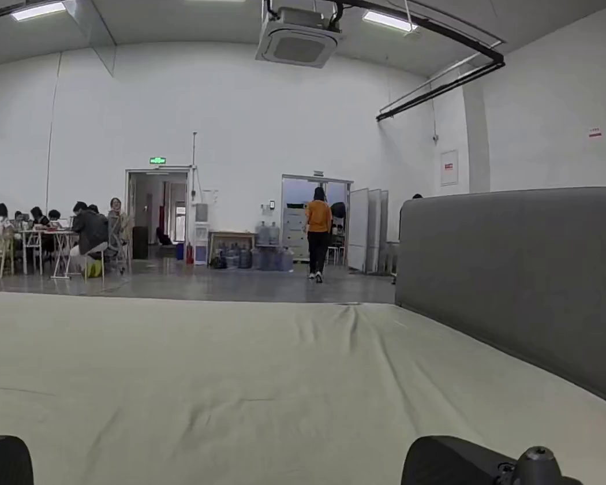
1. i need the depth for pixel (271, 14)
351.8 centimeters
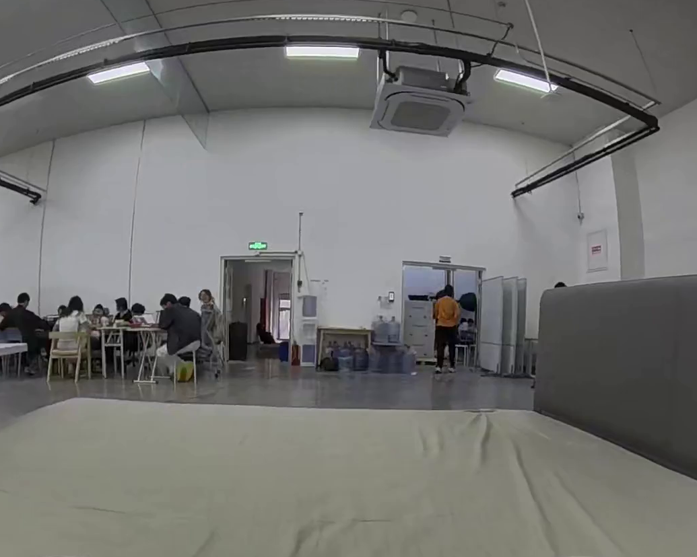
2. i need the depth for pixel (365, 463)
79.8 centimeters
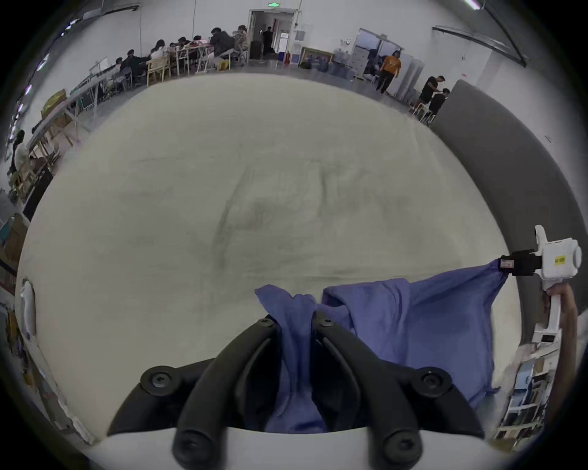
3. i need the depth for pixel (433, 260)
26.5 centimeters
